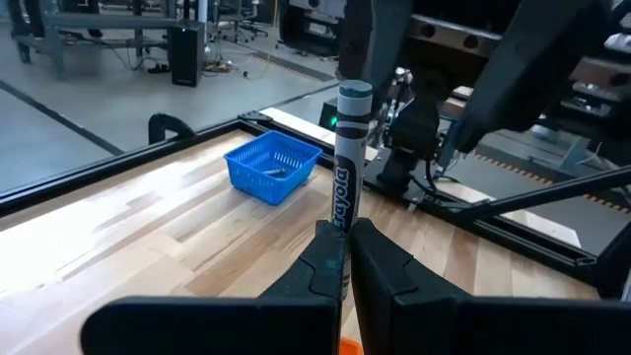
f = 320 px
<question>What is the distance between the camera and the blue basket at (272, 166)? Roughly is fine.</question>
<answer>25 in</answer>
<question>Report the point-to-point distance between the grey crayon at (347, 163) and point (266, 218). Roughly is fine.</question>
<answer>16 in</answer>
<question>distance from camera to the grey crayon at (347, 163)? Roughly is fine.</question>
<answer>3 in</answer>
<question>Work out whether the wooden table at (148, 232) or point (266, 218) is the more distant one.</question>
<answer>point (266, 218)</answer>
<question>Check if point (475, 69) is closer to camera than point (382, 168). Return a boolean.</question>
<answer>true</answer>
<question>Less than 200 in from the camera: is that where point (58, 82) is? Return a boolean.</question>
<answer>true</answer>
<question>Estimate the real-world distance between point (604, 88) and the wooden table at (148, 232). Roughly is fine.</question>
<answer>18 in</answer>
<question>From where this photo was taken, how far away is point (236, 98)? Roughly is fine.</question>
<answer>131 in</answer>
